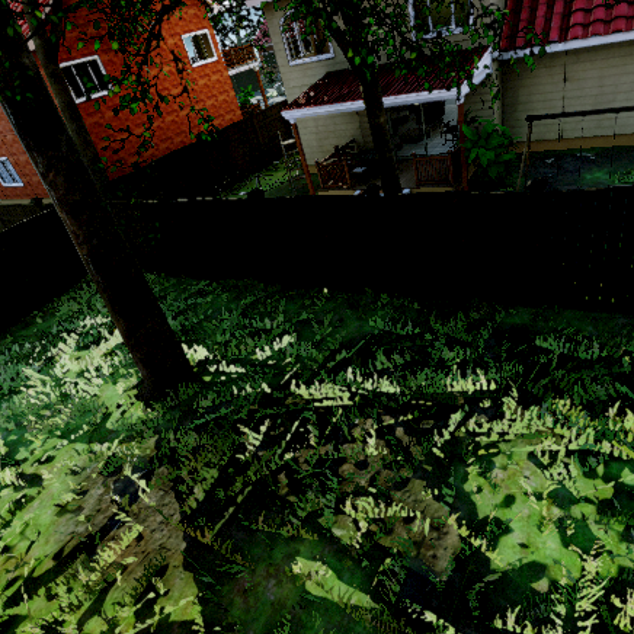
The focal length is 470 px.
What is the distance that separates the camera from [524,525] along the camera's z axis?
5.39m

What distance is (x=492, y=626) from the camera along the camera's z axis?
14.8ft

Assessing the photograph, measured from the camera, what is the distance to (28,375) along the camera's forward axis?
11273mm

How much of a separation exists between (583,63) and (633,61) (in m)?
1.35

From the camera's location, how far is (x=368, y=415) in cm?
767

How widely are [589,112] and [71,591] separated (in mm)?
13067

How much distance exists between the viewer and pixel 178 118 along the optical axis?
2463 centimetres

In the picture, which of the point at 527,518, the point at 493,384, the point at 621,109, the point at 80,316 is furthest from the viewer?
the point at 80,316

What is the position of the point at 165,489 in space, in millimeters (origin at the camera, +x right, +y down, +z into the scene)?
(-2370, 2758, 7544)

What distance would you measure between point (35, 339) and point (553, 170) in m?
15.9

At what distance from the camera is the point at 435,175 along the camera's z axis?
14438 mm

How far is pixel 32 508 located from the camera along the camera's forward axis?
8.00 meters

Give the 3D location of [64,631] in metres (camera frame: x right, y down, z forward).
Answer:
(-3.05, 3.87, 5.86)

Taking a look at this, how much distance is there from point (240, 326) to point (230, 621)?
6724mm

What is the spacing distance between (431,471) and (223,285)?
27.9 feet

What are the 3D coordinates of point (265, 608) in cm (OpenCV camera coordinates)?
(-59, 350, 550)

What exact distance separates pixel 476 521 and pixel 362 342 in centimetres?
444

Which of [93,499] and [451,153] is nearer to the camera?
[93,499]

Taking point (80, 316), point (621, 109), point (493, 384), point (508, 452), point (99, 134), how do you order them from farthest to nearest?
point (99, 134), point (80, 316), point (621, 109), point (493, 384), point (508, 452)

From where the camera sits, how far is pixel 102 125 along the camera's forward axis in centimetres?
2151

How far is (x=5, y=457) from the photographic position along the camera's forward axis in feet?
30.7

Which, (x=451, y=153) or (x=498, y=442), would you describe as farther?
(x=451, y=153)

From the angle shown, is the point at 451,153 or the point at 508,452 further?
the point at 451,153
